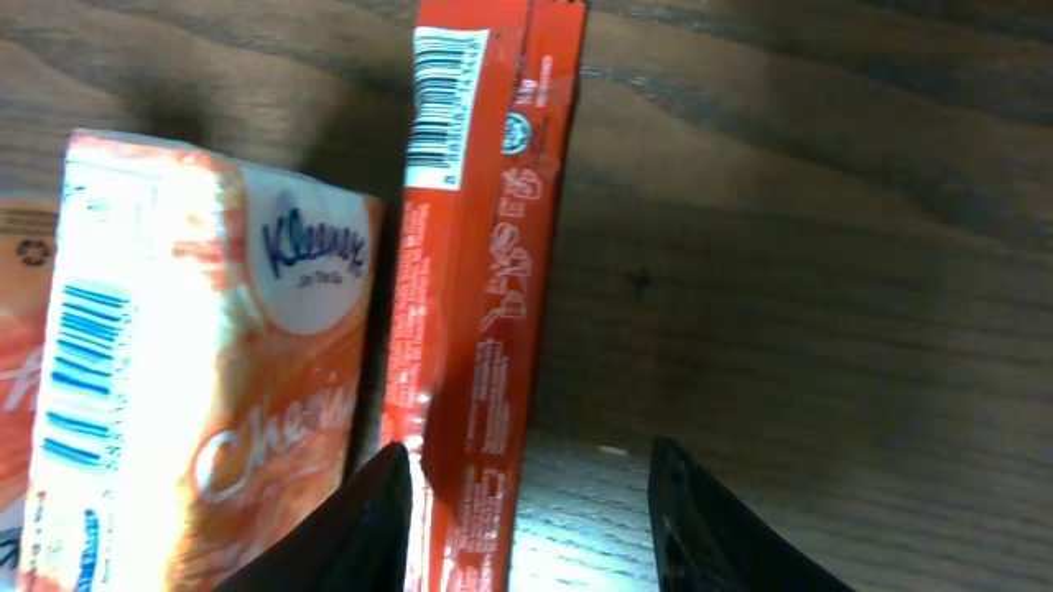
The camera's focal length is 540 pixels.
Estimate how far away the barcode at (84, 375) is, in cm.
7.2
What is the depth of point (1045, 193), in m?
0.092
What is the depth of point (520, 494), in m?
0.112
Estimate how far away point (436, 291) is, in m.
0.102
